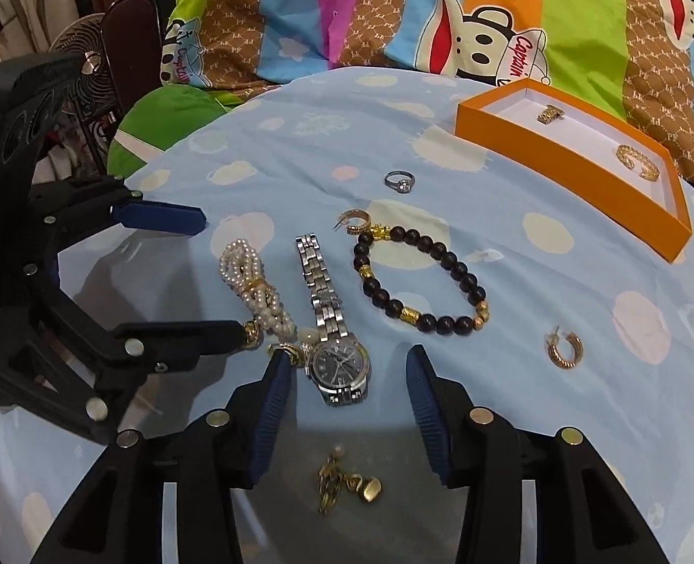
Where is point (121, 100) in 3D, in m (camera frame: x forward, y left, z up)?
(0.475, 0.494, 0.396)

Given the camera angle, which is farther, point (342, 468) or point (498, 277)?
point (498, 277)

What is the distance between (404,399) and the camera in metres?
0.114

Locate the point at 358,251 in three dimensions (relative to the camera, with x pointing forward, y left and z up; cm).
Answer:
(16.0, -0.6, 1.5)

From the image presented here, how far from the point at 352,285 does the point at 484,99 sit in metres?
0.226

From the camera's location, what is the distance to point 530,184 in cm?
18.8

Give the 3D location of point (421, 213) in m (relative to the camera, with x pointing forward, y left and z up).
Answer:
(0.176, -0.043, 0.039)

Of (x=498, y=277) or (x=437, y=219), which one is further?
(x=437, y=219)

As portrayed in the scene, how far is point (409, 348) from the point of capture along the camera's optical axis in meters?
0.127

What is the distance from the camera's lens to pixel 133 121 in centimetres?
42.6

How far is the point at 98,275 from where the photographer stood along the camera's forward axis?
0.175 m

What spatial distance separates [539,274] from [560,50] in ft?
1.413

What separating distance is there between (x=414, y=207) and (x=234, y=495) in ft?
0.564

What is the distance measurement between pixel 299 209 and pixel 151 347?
12.3cm

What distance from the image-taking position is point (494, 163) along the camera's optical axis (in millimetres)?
204

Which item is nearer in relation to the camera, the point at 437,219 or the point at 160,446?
the point at 160,446

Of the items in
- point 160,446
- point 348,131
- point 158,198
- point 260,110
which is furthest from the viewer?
point 260,110

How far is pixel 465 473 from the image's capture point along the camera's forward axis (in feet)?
0.207

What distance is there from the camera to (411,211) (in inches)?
7.03

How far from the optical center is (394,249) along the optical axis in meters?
0.163

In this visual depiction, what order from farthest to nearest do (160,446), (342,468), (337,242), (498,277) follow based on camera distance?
(337,242) > (498,277) > (342,468) > (160,446)

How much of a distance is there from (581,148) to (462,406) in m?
0.299

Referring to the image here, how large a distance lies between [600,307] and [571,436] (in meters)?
0.100
